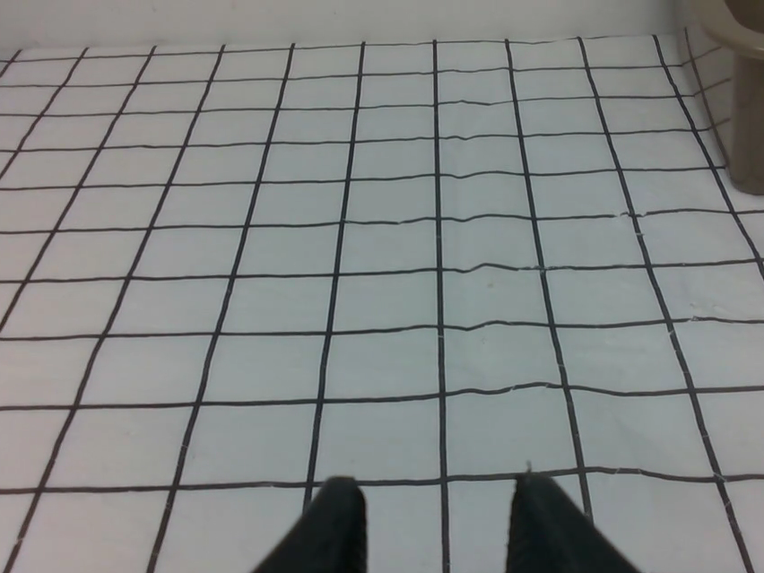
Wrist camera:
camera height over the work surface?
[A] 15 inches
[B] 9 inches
[B]

